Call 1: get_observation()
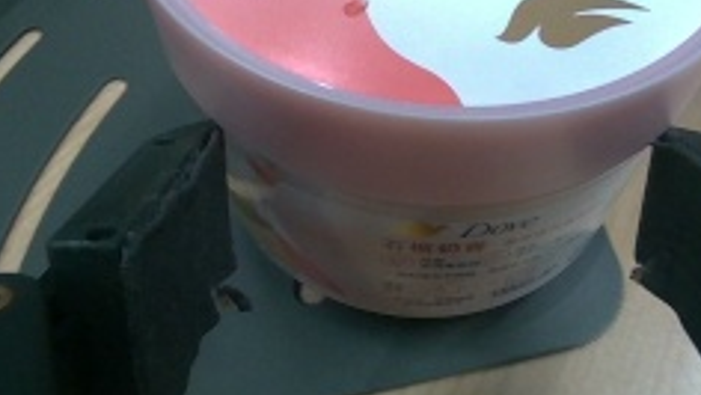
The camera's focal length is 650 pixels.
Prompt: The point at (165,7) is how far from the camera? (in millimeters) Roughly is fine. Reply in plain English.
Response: Estimated at 73 mm.

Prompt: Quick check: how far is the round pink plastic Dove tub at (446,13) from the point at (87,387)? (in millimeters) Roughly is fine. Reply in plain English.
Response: ~56 mm

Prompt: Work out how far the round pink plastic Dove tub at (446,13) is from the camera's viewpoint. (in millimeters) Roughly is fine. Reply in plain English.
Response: About 70 mm from the camera.

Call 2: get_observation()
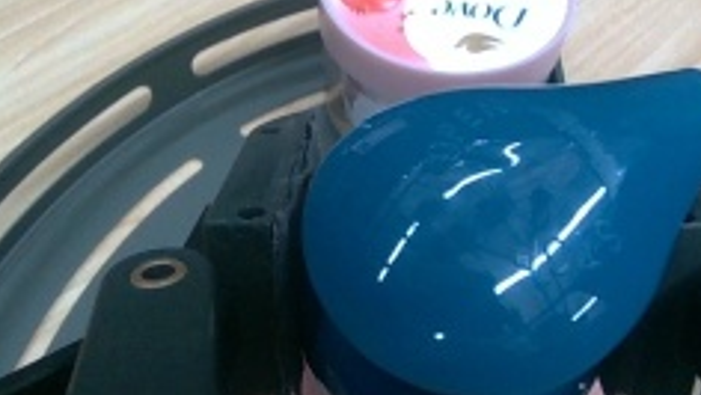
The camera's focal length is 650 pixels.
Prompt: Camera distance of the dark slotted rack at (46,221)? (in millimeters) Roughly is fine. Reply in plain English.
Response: 254 mm from the camera.

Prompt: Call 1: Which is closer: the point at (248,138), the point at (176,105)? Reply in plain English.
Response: I'd say the point at (248,138).

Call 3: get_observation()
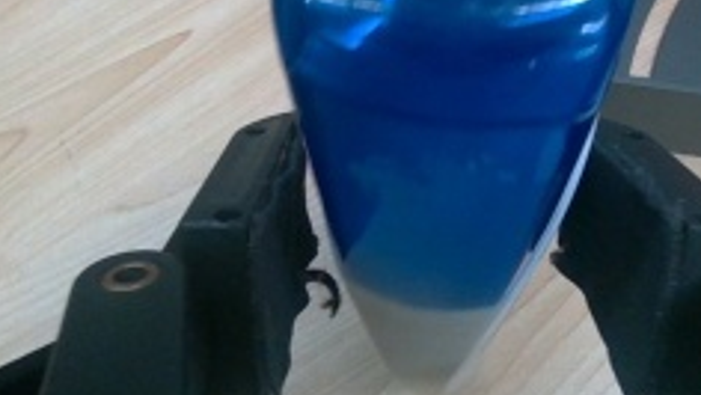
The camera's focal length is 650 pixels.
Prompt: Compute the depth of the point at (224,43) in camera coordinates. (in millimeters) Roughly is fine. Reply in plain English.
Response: 250 mm, roughly.

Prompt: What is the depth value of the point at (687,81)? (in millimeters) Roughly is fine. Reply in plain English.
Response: 219 mm, roughly.

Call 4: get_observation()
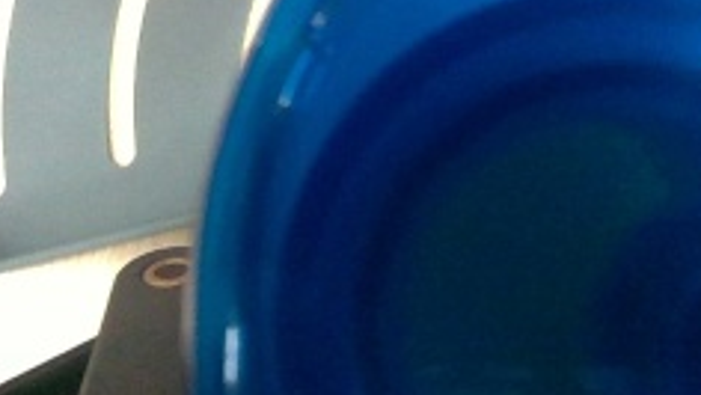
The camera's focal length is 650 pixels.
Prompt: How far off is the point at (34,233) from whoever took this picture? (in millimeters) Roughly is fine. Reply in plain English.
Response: That's 199 mm.

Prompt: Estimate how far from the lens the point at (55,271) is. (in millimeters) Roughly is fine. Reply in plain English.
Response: 202 mm or so.

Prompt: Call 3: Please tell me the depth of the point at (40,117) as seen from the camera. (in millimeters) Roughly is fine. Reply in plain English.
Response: Roughly 248 mm.

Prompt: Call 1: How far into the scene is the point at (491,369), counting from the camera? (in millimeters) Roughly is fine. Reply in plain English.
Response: Around 141 mm.

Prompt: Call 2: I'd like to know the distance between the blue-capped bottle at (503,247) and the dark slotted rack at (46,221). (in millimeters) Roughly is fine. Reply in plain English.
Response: I'd say 227 mm.

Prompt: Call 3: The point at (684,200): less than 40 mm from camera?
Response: No.

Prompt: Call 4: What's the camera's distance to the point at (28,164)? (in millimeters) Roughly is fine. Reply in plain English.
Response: About 198 mm from the camera.

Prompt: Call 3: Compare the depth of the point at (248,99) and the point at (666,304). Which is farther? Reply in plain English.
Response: The point at (248,99) is farther.

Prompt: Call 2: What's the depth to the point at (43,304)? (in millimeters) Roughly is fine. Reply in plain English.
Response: The camera is 240 mm from the point at (43,304).

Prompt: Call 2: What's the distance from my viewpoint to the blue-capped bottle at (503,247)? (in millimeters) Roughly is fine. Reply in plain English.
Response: 72 mm, roughly.

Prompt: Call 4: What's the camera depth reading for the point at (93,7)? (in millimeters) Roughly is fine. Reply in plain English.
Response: Close to 197 mm.

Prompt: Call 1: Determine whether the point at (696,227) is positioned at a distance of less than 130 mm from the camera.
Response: Yes.

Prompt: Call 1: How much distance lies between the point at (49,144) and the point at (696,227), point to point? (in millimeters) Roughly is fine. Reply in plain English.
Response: About 165 mm apart.

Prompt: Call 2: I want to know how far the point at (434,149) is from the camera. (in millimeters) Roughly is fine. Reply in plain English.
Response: The depth is 78 mm.

